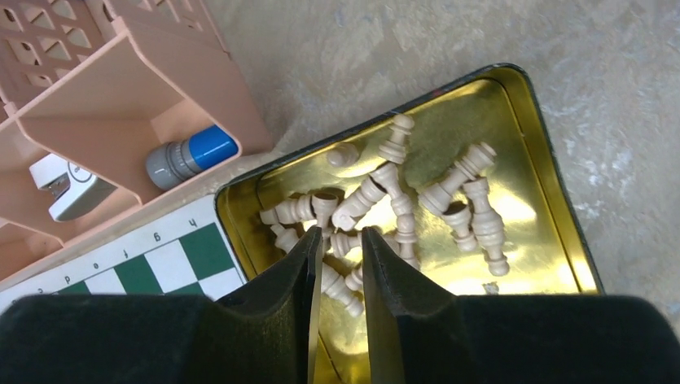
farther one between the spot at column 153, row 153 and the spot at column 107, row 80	The spot at column 153, row 153.
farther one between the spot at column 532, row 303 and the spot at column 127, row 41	The spot at column 127, row 41.
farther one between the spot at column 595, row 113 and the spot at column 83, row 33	The spot at column 83, row 33.
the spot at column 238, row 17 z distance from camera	23.3 centimeters.
